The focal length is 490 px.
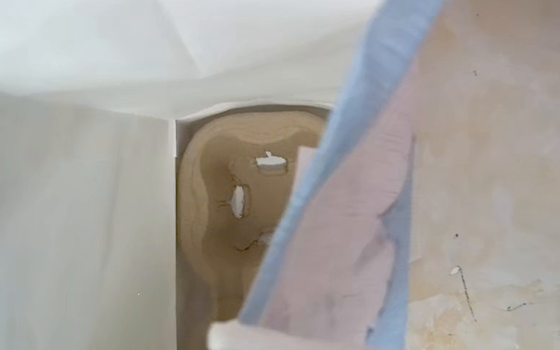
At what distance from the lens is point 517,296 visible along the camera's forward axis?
31.8 cm

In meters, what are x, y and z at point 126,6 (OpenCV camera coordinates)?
(-0.023, -0.023, 0.071)

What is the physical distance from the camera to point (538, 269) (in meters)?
0.32

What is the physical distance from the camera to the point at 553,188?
31.5cm

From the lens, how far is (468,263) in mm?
323

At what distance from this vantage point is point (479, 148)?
321 mm

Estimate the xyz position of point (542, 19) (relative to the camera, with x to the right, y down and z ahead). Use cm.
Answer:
(16.6, -9.3, 31.6)

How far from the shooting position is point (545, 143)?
1.035ft

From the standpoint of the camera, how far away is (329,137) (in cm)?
6.8

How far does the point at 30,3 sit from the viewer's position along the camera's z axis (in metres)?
0.07

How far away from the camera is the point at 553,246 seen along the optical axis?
315mm

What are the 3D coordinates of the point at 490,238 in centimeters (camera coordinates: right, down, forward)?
(13.5, 3.8, 32.0)
